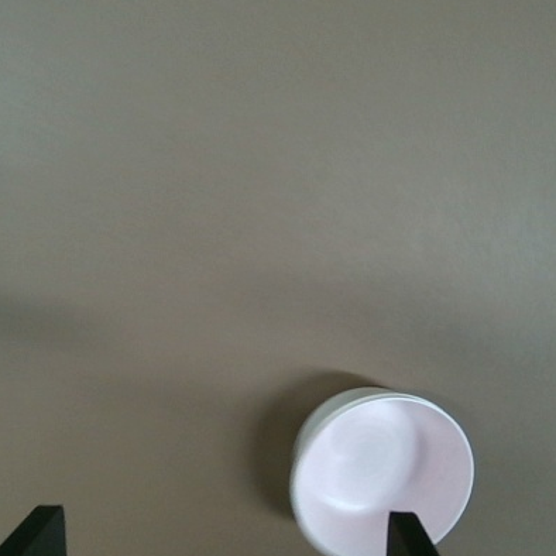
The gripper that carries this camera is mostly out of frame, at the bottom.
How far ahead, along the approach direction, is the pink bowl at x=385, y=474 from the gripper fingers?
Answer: 8.5 inches
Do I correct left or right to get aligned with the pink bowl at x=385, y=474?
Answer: right
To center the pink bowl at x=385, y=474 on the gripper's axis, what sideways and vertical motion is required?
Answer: right by 3.8 inches; down by 2.2 inches
